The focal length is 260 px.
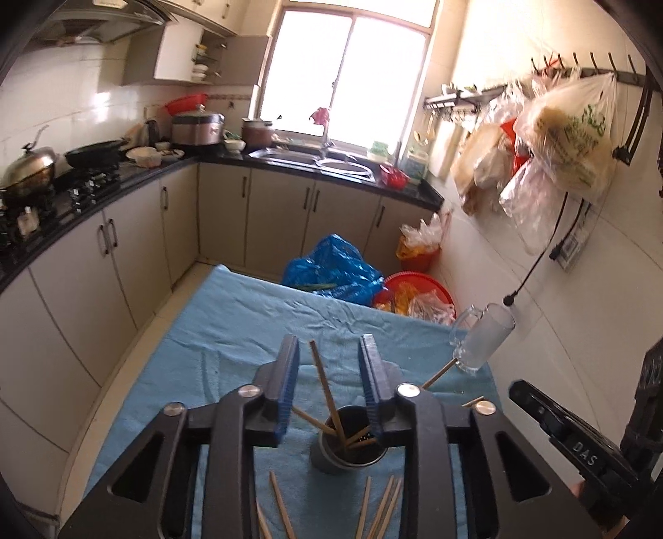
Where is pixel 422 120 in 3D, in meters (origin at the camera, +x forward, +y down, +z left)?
(1.439, -1.075, -0.643)

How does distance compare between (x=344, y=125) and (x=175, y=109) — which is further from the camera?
(x=344, y=125)

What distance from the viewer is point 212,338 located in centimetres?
42.1

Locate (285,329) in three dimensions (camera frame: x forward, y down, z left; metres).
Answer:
(0.485, 0.104, 0.087)

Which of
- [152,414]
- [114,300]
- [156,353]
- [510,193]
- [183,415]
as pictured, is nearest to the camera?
[183,415]

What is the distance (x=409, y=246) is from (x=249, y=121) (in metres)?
1.288

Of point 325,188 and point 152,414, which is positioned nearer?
point 152,414

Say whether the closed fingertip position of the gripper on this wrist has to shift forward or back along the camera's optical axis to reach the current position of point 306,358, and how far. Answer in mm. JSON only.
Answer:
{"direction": "forward", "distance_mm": 312}

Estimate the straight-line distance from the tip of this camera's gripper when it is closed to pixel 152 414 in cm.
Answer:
34.5

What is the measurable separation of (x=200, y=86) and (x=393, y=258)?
1931 millimetres

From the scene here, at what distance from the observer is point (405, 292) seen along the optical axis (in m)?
0.960

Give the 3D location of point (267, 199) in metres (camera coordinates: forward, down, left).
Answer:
(1.379, -0.438, 0.357)

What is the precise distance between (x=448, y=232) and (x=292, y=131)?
1.355 meters

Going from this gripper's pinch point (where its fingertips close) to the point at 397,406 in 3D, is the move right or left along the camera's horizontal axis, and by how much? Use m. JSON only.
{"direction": "right", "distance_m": 0.023}

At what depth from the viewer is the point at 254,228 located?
1.489m

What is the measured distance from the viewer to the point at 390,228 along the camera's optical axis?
1.413 meters

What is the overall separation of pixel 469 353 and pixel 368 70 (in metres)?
1.878

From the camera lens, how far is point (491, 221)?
2.624 feet

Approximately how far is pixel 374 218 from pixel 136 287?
1.319 meters

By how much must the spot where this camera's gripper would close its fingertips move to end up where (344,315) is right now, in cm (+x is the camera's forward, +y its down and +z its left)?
(42.4, 5.1, -3.3)

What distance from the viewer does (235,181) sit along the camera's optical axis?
1.327 metres

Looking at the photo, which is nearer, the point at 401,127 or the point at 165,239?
the point at 165,239

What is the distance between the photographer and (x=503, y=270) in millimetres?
699

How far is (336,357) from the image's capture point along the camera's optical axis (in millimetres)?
460

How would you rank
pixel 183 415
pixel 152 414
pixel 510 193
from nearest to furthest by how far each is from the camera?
pixel 183 415 → pixel 152 414 → pixel 510 193

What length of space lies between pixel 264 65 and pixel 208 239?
1.345 metres

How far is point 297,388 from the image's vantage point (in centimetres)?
39.0
